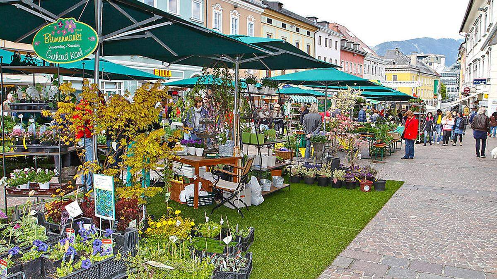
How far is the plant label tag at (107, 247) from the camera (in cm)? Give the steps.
Endpoints: (107, 238), (107, 254)
Real size: about 13.5 cm
Size in pixels = 254 - 238 = 16 px
Focal length: about 400 px
Distance = focal length * real size / size in pixels = 400 * 13.5 / 16 = 337.5 cm
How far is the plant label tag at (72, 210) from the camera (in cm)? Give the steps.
Endpoints: (70, 202), (77, 216)
Real size: about 14.4 cm
Size in pixels = sqrt((77 - 70)^2 + (216 - 202)^2) = 16 px
Distance = focal length * real size / size in pixels = 400 * 14.4 / 16 = 360.0 cm
